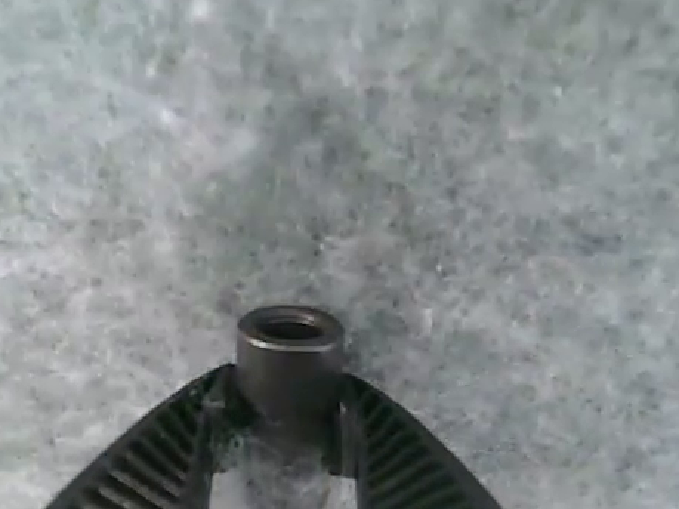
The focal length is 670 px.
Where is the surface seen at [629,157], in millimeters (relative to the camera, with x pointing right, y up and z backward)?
(51, 17, -119)

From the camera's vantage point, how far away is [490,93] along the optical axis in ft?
0.381

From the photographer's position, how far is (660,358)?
128 millimetres

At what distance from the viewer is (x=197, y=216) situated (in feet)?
0.394

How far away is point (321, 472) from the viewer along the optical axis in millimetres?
118

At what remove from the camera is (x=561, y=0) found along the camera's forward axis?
0.113 meters

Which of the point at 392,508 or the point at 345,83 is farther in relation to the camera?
the point at 345,83

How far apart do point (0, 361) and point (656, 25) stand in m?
0.131

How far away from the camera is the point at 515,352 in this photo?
0.418 ft

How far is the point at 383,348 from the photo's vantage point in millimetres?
127

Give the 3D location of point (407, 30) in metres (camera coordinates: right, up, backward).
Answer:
(0.011, 0.037, -0.114)

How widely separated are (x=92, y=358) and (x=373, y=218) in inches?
2.35

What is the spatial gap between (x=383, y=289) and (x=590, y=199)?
0.132 feet

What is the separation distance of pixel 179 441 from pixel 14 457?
0.048 m

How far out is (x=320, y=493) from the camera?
12.0 cm

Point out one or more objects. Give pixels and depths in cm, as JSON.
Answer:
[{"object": "held sleeve", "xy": [287, 351], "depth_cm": 10.6}]

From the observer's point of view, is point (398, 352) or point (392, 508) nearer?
point (392, 508)
